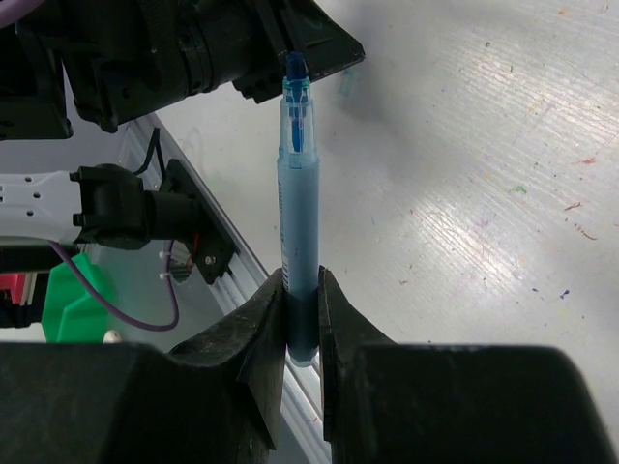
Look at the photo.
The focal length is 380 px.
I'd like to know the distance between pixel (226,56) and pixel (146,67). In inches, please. roughly 2.1 in
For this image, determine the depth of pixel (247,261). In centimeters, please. Maybe 44.1 cm.
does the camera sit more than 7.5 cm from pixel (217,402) No.
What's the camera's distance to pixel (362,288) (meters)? 0.328 m, roughly.
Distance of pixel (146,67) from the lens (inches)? 8.2 in from the camera.
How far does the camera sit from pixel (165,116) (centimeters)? Roughly 59.6 cm.
